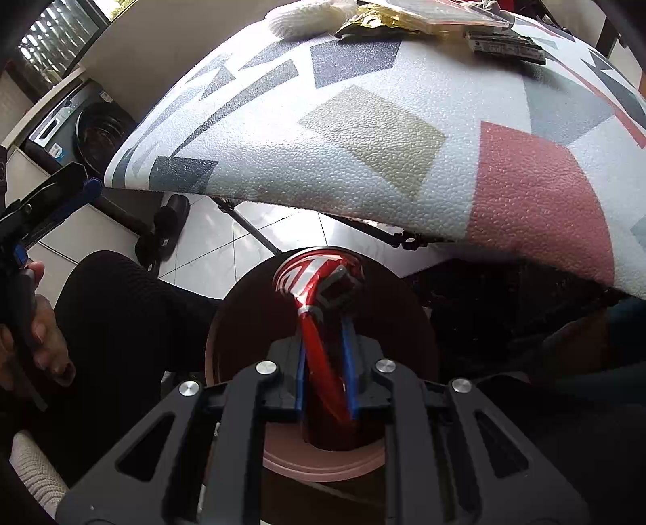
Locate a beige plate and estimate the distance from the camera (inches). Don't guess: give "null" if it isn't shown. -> null
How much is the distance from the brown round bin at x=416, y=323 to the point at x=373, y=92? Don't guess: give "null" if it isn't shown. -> Roughly 8.0 in.
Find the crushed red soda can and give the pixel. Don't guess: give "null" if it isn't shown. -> x=319, y=283
